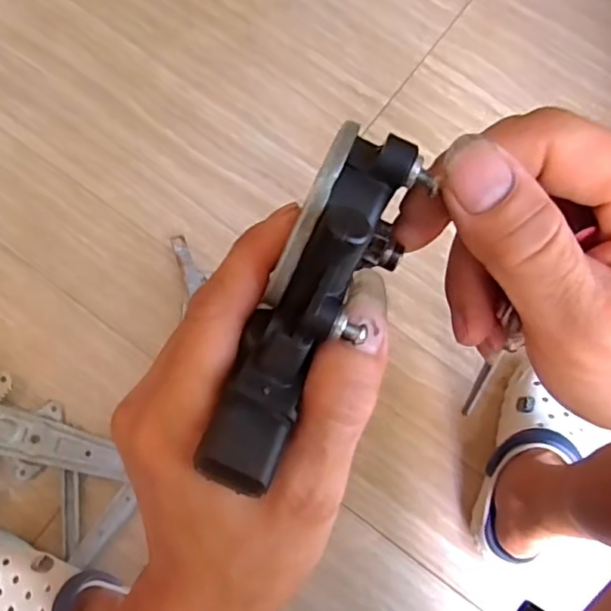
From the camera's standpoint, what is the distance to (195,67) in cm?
88.3

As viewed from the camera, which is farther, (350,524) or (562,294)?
(350,524)

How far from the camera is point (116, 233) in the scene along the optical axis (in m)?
0.807

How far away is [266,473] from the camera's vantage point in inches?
6.26

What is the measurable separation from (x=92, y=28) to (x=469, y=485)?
860mm

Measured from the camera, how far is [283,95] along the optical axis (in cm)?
88.1

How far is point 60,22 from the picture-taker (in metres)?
0.901

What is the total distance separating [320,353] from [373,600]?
0.627 metres

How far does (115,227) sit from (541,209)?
0.732 meters

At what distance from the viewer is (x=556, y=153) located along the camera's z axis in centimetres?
17.0

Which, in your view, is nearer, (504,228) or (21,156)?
(504,228)

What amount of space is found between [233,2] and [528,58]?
0.454m

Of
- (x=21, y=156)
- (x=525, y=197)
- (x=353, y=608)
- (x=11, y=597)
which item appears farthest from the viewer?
(x=21, y=156)

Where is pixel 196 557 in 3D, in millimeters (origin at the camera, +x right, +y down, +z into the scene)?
(-35, 81, 180)

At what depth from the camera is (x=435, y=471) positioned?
2.443 feet

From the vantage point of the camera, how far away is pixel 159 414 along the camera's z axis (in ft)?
0.554

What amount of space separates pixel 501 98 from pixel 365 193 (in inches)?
31.73

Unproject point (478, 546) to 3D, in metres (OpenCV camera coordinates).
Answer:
(0.209, 0.296, 0.703)

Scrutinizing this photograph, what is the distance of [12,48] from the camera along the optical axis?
88.4cm

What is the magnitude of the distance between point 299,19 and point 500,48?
304mm

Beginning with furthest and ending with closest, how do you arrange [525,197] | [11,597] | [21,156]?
[21,156] > [11,597] > [525,197]

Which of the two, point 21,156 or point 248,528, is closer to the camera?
point 248,528

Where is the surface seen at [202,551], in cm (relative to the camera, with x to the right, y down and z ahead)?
(-3.3, 7.9, 17.8)
